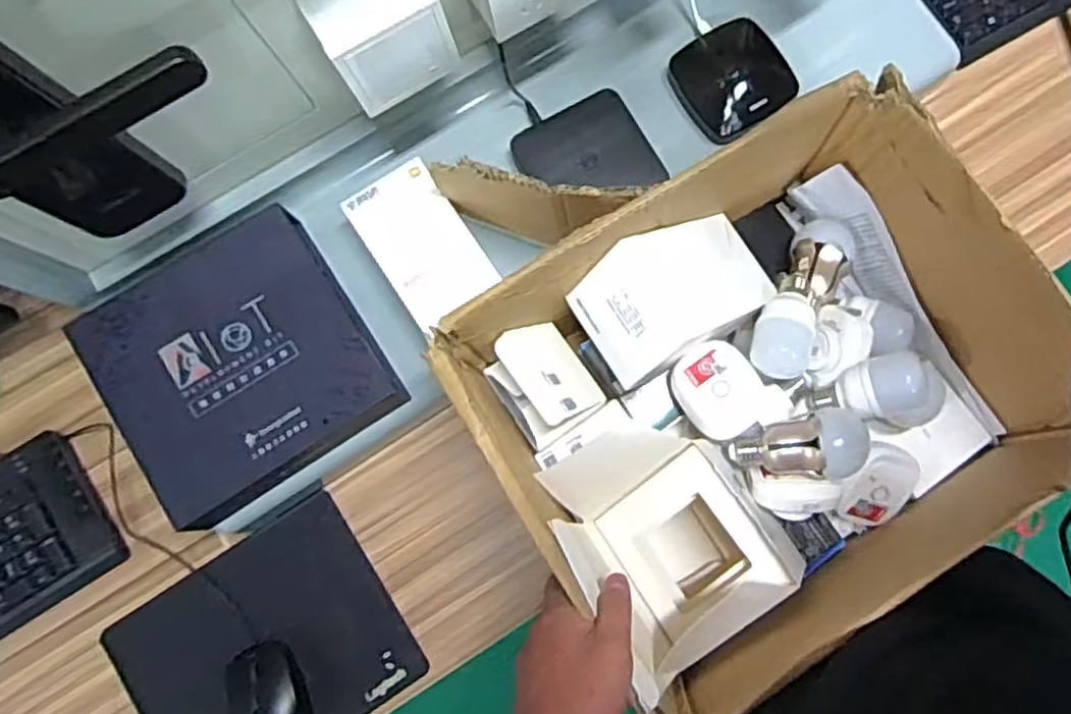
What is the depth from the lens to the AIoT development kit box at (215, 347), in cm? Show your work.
Edges: (119, 433), (346, 293)
True size across the view ≈ 22.1 cm
Size in pixels = sqrt((346 - 119)^2 + (433 - 293)^2) = 267 px
Focal length ≈ 730 px
Distance = focal length * true size / size in pixels = 730 * 22.1 / 267 = 60.4 cm
